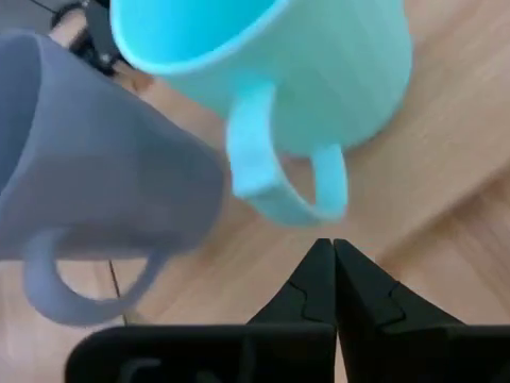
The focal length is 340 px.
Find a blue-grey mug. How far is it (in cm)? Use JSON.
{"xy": [96, 181], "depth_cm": 11.8}
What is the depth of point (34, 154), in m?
0.102
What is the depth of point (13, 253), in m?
0.114
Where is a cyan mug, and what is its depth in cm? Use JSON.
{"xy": [293, 64], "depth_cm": 9.3}
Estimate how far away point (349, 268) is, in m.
0.083
